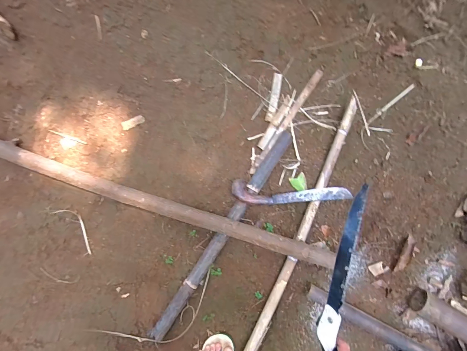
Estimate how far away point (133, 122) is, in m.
0.991
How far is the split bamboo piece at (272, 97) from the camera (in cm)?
98.0
